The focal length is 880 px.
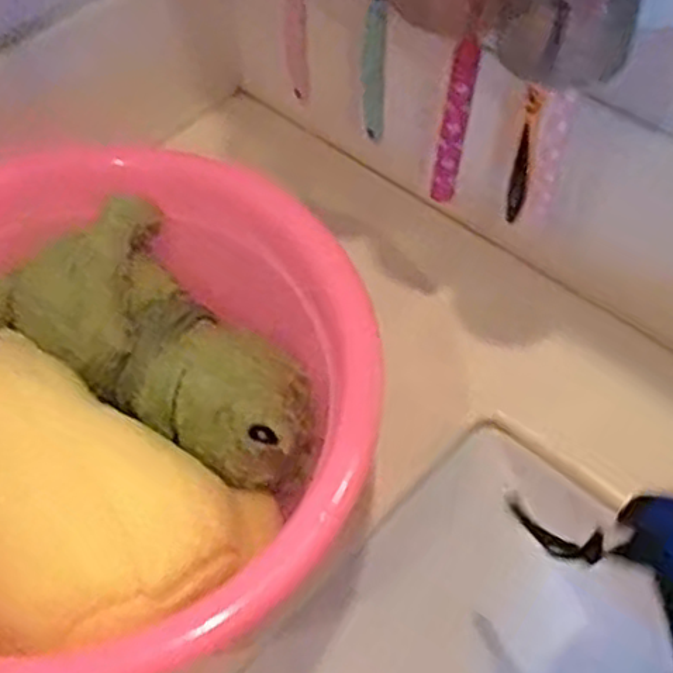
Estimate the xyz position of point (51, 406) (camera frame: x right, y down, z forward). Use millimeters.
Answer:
(-152, 37, 461)

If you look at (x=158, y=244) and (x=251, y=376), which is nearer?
(x=251, y=376)

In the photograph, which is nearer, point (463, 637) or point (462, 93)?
point (462, 93)

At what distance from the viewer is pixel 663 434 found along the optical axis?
0.610 metres

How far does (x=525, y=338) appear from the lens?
2.112 ft

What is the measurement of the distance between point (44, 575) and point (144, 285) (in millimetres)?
182

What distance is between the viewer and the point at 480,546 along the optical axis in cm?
61.8

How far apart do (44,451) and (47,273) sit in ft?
0.406

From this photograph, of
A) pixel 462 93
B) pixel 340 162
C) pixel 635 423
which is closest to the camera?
pixel 462 93

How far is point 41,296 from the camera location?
52.2 cm

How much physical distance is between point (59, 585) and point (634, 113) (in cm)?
43.8

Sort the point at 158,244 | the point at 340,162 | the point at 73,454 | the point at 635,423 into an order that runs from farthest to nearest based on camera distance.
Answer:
the point at 340,162, the point at 635,423, the point at 158,244, the point at 73,454

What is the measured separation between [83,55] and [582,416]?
449 millimetres

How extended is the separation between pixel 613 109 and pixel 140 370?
0.339 metres

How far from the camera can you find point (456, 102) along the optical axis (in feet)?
1.662

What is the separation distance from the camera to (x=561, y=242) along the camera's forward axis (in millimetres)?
627

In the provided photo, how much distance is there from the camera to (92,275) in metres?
0.527

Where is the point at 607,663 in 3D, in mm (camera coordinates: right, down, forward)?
(188, 229, 645)

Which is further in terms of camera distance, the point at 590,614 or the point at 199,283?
the point at 590,614

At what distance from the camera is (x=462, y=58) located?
1.611 feet

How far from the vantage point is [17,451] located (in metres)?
0.458

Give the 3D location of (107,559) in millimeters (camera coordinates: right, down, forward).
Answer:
(-113, 110, 432)

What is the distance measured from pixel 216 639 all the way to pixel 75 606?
0.085m
